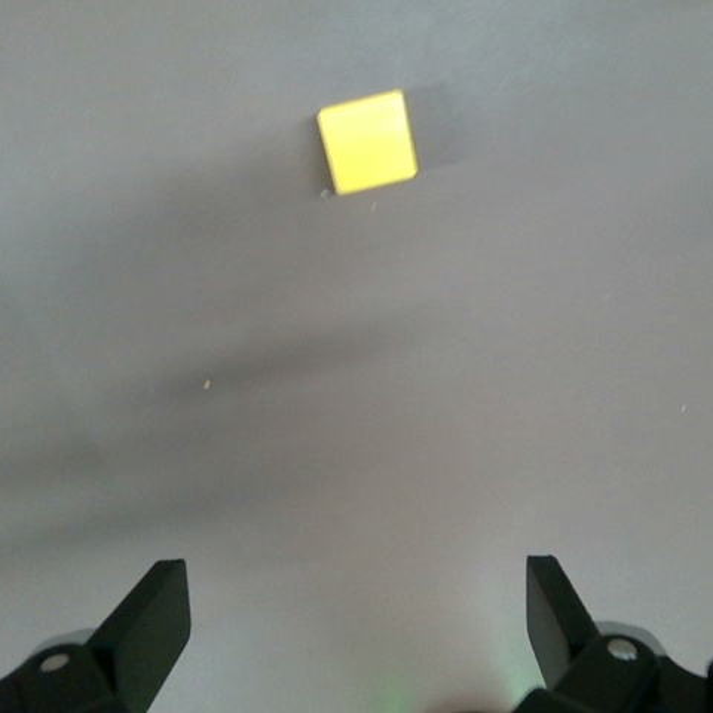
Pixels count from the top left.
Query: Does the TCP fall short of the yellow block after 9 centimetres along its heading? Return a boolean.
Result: true
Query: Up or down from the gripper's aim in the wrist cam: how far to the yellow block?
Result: The yellow block is 17.2 centimetres up.
